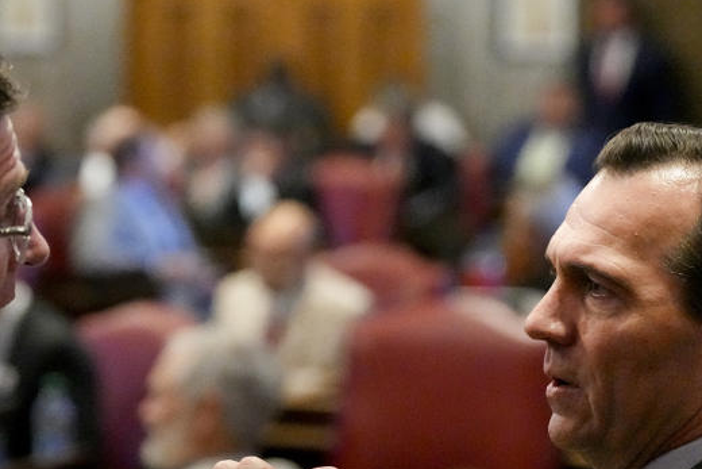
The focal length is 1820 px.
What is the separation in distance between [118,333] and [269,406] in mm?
1710

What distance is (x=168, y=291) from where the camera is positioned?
8603 mm

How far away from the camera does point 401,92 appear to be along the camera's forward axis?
12.5m

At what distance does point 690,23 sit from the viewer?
12946 millimetres

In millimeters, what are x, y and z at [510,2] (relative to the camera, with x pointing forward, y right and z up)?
(13144, 1141, 1660)

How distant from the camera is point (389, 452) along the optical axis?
17.2 ft

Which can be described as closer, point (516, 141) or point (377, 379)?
point (377, 379)

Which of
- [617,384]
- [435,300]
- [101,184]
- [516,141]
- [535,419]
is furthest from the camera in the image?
[516,141]

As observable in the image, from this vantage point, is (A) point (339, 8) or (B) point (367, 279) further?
(A) point (339, 8)

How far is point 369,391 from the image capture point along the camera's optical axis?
5.31 metres

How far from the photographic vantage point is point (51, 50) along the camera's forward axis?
1344cm

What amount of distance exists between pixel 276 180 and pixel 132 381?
17.0 ft

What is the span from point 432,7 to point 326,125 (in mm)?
1261

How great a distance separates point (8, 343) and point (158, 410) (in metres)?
1.86

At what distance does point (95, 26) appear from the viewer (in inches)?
530

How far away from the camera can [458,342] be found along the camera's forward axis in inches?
209

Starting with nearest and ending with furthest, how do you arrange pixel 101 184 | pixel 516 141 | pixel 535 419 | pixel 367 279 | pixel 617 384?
pixel 617 384 < pixel 535 419 < pixel 367 279 < pixel 101 184 < pixel 516 141

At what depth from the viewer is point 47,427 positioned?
224 inches

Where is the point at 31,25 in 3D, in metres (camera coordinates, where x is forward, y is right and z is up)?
(13.45, -2.37, 1.56)

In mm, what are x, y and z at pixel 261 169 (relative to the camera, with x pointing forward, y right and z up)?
(10847, -534, 386)

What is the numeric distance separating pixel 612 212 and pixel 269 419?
260 cm

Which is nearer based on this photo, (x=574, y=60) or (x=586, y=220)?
(x=586, y=220)

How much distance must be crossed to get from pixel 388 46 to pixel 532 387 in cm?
860
